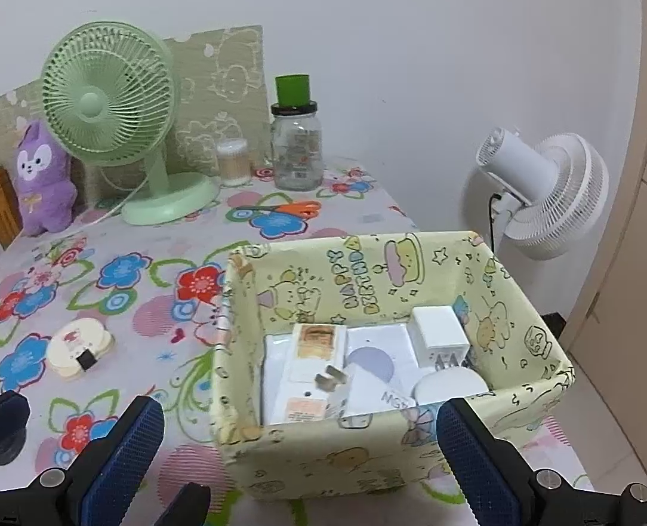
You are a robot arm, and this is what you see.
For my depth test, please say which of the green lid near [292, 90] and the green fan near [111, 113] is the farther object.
The green lid.

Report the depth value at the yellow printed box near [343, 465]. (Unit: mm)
159 millimetres.

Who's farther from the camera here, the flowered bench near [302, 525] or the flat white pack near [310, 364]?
The flat white pack.

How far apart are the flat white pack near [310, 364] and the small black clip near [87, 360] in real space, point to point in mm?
218 millimetres.

